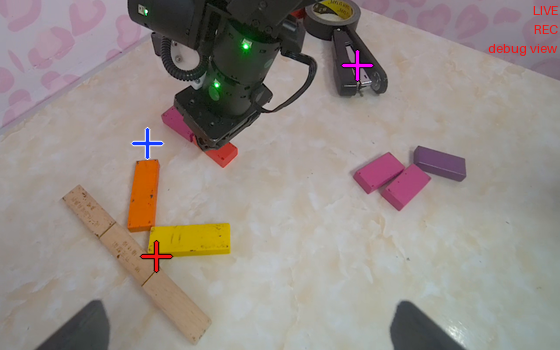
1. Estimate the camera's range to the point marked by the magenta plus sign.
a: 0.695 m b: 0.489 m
b: 0.489 m
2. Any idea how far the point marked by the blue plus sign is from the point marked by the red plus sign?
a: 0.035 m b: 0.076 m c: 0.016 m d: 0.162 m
d: 0.162 m
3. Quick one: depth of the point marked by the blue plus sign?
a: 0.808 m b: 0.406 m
b: 0.406 m
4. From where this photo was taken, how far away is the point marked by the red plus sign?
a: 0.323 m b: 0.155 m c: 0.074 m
a: 0.323 m
